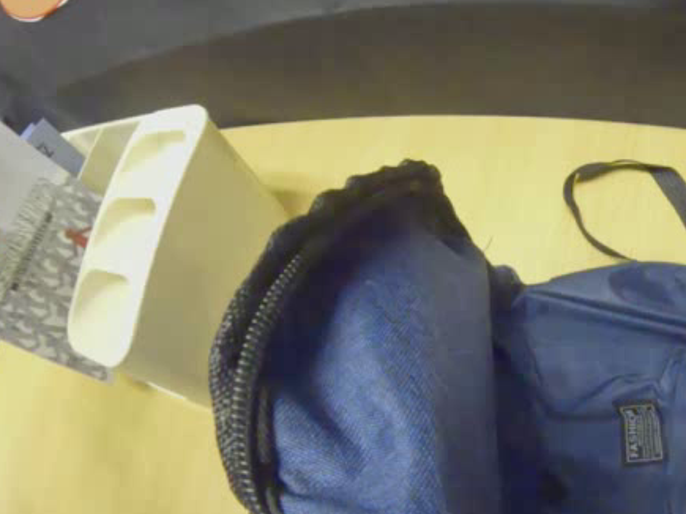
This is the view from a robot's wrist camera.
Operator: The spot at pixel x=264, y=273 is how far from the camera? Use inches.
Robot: ~4.4 in.
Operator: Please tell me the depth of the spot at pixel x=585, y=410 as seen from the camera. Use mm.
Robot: ~305 mm.
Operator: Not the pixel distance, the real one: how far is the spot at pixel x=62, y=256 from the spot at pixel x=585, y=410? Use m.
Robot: ~0.529 m.
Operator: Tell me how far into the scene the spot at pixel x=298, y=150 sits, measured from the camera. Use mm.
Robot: ~671 mm.
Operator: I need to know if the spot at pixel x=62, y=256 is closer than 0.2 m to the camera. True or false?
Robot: False.
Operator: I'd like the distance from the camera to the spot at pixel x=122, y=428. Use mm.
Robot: ~569 mm.
